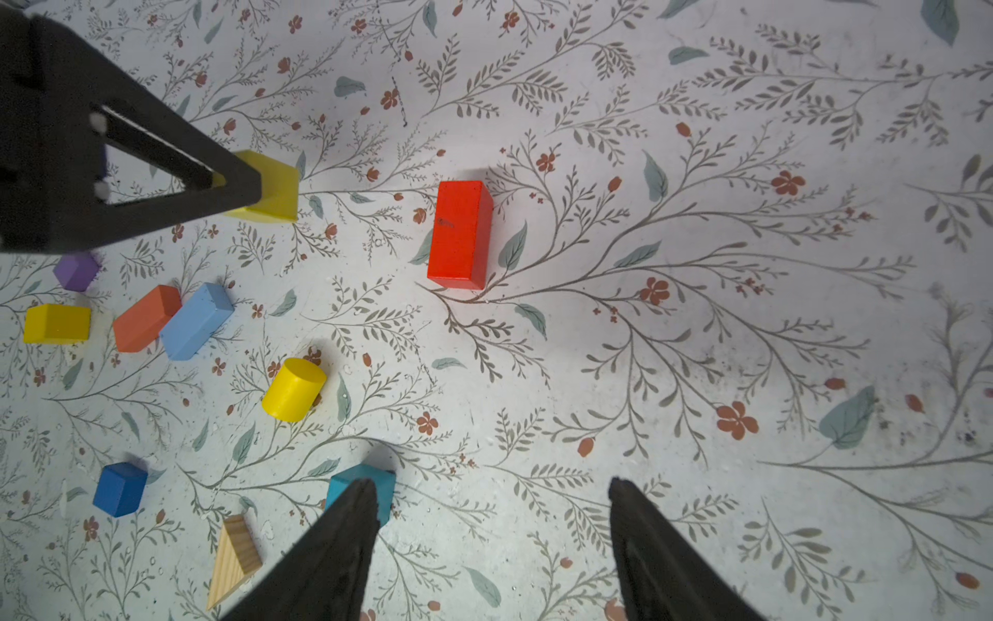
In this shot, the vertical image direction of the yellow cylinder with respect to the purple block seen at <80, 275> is down.
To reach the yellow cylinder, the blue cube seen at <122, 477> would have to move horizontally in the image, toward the right.
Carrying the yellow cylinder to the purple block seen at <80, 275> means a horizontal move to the left in the frame.
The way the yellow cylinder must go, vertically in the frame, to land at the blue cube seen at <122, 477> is down.
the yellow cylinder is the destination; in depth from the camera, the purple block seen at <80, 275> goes closer
